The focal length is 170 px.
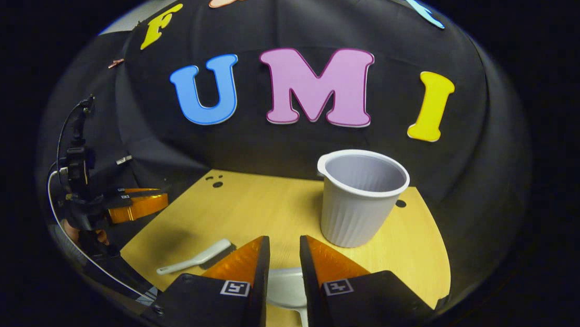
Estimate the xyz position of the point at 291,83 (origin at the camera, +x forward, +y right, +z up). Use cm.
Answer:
(45.6, 0.7, 27.7)

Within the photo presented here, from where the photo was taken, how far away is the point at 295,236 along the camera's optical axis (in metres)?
0.414

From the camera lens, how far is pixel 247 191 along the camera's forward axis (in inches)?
24.25

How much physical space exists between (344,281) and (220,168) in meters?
0.747

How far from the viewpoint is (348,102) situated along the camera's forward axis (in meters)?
0.457

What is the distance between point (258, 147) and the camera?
622 mm

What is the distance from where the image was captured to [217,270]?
9.1cm

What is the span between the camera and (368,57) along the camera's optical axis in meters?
0.355

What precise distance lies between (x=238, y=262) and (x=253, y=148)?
0.551 m

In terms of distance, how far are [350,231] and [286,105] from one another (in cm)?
44.7

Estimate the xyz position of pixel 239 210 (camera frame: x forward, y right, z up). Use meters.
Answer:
(0.519, -0.168, -0.176)

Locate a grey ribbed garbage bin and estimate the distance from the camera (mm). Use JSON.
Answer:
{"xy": [360, 199], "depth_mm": 282}

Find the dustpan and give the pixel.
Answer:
(286, 288)

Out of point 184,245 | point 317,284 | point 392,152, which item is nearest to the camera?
point 317,284

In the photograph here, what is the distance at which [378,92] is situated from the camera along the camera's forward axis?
0.418m

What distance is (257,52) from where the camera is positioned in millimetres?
410

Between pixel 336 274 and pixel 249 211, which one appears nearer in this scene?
pixel 336 274

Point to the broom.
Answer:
(209,254)

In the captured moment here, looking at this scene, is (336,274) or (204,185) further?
(204,185)

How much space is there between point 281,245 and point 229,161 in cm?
45.7
